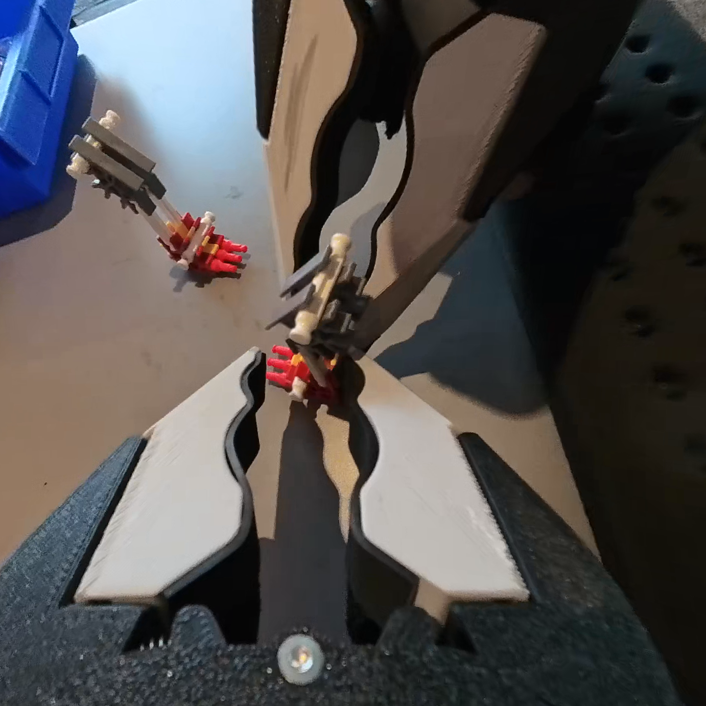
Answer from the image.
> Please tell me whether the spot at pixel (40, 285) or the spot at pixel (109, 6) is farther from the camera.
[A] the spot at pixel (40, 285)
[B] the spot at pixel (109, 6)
B
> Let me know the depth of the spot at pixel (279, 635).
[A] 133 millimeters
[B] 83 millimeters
A
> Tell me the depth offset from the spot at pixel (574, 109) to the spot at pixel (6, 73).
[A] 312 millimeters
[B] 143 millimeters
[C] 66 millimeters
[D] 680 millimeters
C
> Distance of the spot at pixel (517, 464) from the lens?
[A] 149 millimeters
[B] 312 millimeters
A
